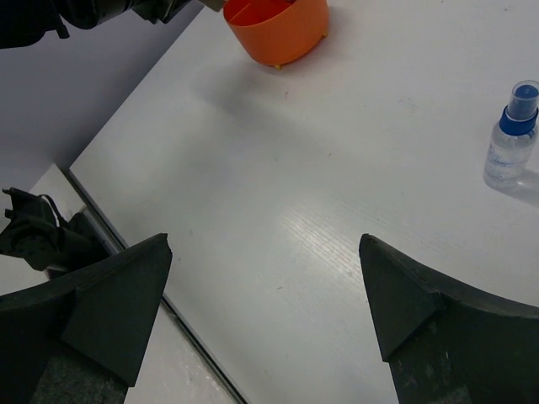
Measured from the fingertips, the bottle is 9 in away.
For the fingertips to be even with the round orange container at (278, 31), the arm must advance 15 in.
